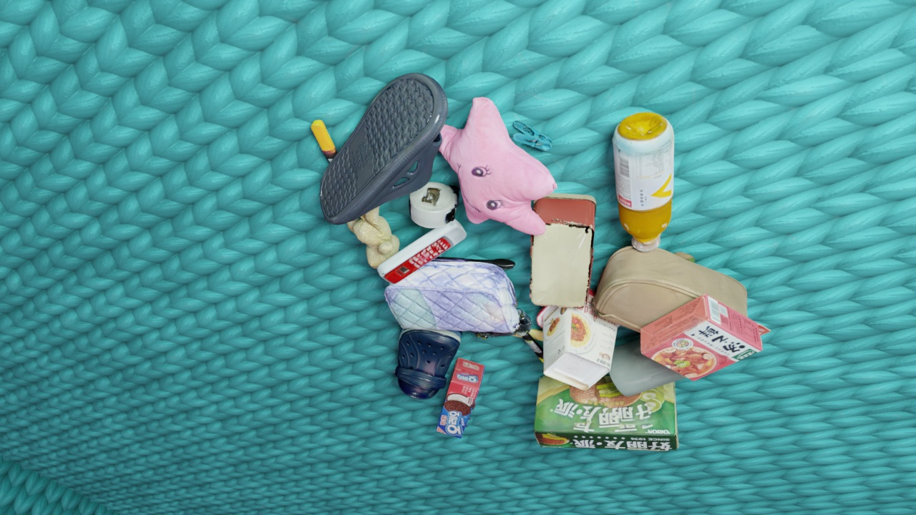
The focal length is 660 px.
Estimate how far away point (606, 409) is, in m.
1.117
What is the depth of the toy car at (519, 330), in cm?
108.1
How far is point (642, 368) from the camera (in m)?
1.021
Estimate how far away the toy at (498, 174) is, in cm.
80.2
